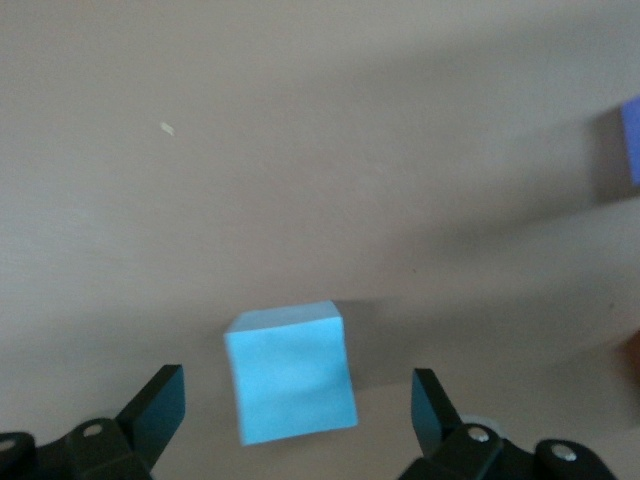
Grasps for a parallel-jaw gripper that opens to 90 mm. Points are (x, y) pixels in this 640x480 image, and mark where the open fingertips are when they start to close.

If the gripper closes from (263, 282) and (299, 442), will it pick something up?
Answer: Yes

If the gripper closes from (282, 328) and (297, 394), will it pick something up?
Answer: No

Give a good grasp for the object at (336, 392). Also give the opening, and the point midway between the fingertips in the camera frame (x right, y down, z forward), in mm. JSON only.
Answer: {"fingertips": [[222, 374], [361, 350]], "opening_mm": 76, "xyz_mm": [-16, 64, 210]}

